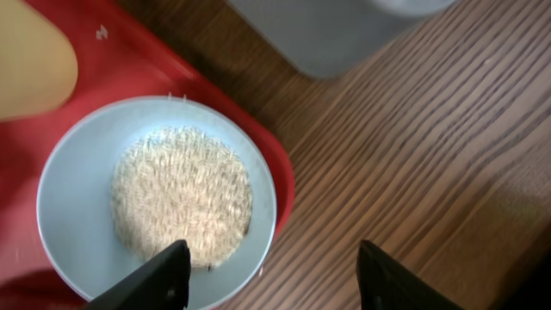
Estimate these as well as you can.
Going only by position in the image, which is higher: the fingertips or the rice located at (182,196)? In the image, the rice located at (182,196) appears higher than the fingertips.
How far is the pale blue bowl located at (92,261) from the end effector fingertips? I estimate 4.7 inches.
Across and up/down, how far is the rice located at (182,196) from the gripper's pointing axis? Shift 2.3 inches left and 1.1 inches down.
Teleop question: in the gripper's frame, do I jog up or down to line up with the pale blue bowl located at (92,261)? Shift down.
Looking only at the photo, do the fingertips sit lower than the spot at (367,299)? No.
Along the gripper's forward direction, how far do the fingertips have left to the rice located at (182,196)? Close to 2.9 inches.
